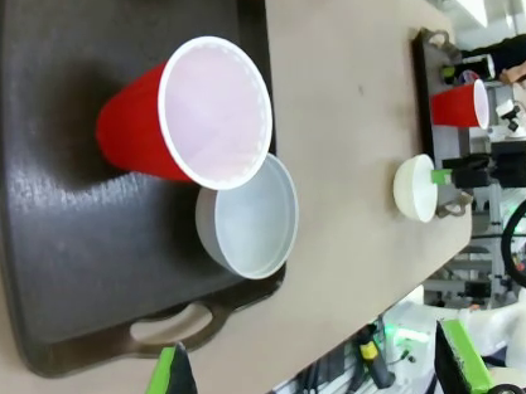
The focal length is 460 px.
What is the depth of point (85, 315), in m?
0.329
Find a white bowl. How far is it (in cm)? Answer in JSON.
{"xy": [414, 188], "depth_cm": 74.5}
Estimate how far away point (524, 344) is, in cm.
87.7
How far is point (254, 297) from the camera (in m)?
0.452
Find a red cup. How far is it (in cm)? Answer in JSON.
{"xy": [193, 121], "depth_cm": 34.6}
